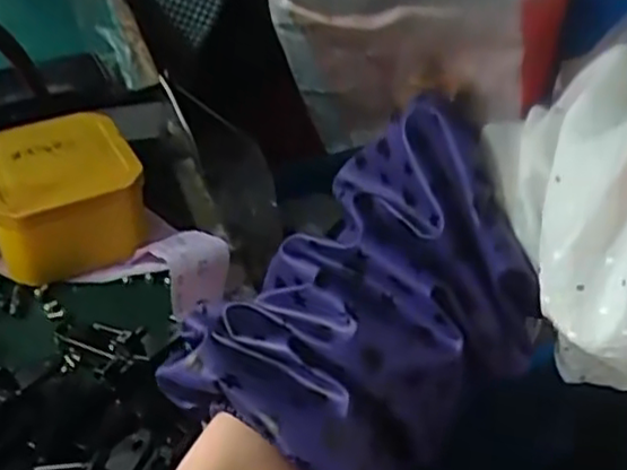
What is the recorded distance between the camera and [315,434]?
0.826 ft

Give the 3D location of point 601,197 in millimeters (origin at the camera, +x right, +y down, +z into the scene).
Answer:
(99, -13, 259)

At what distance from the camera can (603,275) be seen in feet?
0.857

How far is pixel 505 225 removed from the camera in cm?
29.0

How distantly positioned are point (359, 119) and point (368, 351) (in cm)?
91.8

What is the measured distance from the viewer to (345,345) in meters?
0.270

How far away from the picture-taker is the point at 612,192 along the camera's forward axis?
0.259m

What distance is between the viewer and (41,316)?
48.2 cm

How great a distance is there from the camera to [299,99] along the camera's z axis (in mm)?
1195

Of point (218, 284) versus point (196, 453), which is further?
point (218, 284)

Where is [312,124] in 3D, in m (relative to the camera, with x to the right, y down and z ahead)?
(-0.002, -0.182, 1.242)

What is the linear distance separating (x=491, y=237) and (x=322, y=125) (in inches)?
38.12

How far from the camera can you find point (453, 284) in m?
0.293

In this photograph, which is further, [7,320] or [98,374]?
[7,320]

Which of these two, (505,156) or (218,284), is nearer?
(505,156)

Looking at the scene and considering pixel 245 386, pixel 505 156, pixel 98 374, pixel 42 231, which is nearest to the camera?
pixel 245 386

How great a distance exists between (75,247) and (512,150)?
0.308 metres

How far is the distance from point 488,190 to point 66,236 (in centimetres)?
29.9

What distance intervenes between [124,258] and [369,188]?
24.5cm

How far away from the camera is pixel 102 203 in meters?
0.489

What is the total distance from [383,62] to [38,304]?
678 millimetres

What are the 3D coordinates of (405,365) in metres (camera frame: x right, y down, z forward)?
(0.034, 0.048, 0.278)

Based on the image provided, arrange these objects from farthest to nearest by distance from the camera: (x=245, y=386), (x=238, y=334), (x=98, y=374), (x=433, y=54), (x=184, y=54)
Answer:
1. (x=184, y=54)
2. (x=433, y=54)
3. (x=98, y=374)
4. (x=238, y=334)
5. (x=245, y=386)
